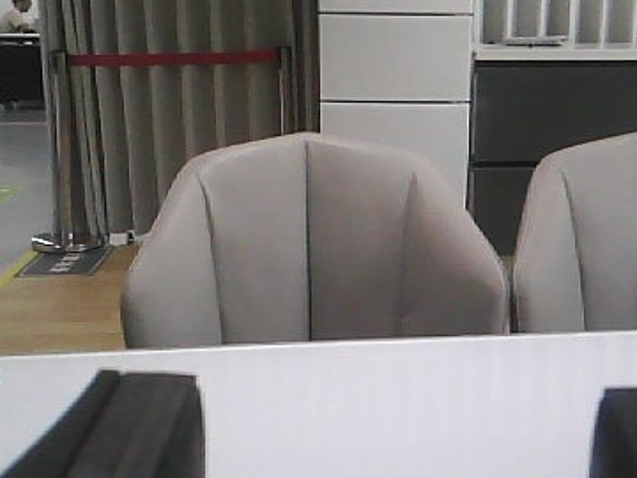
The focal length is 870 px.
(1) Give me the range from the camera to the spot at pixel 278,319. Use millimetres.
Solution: 1170 millimetres
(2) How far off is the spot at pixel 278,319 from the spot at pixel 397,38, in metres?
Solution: 2.068 metres
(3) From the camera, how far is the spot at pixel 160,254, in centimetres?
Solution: 108.1 centimetres
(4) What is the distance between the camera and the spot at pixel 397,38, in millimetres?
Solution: 3044 millimetres
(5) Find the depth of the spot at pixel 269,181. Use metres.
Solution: 1.172 metres
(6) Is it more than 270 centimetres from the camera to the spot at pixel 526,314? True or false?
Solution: false
